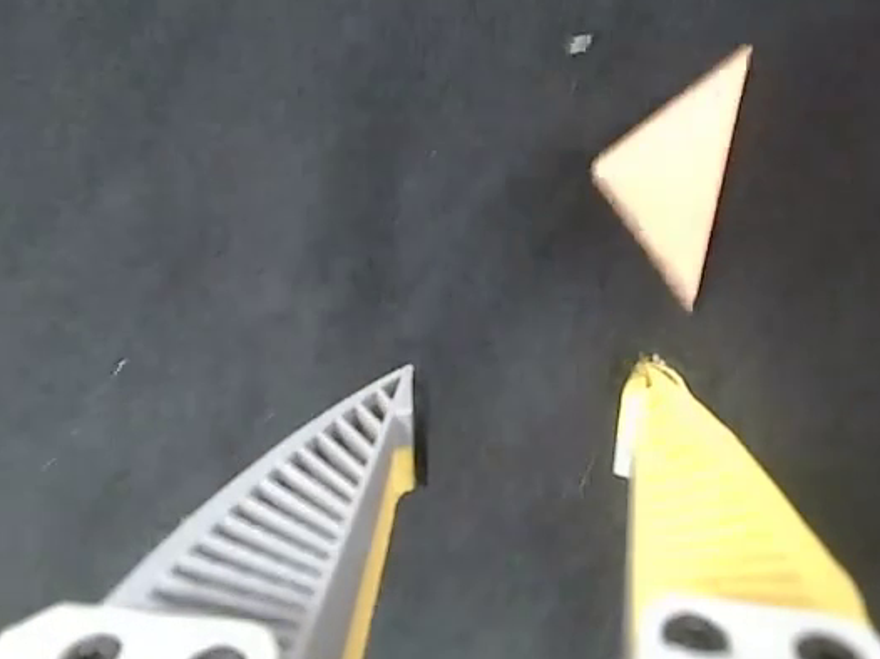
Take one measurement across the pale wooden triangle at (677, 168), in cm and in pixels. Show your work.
Physical size: about 2.4 cm
Edges: (602, 152), (722, 179)
Size in the image = sqrt((722 - 602)^2 + (179 - 152)^2) = 123 px
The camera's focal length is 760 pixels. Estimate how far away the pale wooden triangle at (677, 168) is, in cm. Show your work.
Depth = focal length * physical size / size in the image = 760 * 2.4 / 123 = 14.8 cm
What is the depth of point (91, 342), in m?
0.167
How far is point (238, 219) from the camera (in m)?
0.157
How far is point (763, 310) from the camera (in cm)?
15.6
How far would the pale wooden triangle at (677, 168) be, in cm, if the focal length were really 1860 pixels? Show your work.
Depth = focal length * physical size / size in the image = 1860 * 2.4 / 123 = 36.3 cm
